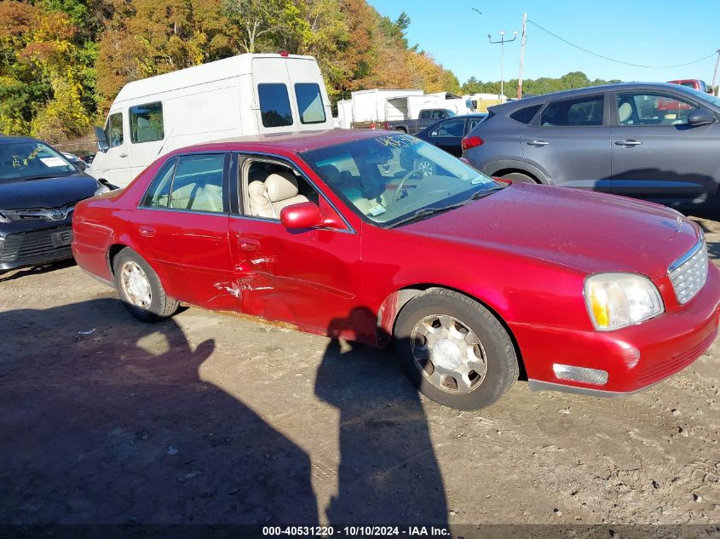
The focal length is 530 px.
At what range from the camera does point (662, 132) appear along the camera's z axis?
19.1ft

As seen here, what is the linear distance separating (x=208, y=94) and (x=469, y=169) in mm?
5910

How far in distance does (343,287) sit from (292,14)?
1342 inches

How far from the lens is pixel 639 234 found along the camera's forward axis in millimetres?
2986

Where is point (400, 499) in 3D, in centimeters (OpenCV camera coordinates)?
(19, 105, 243)

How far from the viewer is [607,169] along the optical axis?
6047mm

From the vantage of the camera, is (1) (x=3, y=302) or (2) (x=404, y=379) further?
(1) (x=3, y=302)

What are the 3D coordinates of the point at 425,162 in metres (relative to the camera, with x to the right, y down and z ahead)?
(0.50, -0.81, 4.05)

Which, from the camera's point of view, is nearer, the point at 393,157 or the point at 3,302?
the point at 393,157

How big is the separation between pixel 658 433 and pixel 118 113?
1059 centimetres

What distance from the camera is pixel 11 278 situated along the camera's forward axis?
268 inches

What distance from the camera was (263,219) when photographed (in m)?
3.71

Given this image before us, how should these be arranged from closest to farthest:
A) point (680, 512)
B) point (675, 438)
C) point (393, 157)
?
point (680, 512)
point (675, 438)
point (393, 157)

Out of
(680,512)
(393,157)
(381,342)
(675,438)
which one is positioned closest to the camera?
(680,512)

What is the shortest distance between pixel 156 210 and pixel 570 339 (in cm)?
337

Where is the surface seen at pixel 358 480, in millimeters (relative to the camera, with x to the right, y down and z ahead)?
(-8, 1019, 2574)

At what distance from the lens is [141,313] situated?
4.80m

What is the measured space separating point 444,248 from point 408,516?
53.5 inches

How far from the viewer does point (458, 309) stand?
2.85m

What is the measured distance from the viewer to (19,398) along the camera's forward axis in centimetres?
362

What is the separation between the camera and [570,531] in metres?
2.19

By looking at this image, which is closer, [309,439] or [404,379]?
[309,439]

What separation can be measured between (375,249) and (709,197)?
4451 mm
